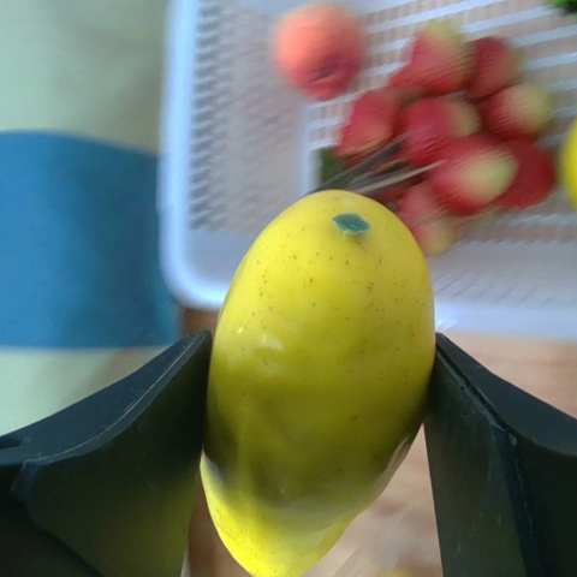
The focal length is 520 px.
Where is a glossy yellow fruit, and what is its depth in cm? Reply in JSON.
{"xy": [323, 348], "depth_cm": 10.4}
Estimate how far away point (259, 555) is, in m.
0.141
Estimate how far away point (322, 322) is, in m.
0.103
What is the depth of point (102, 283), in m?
0.399
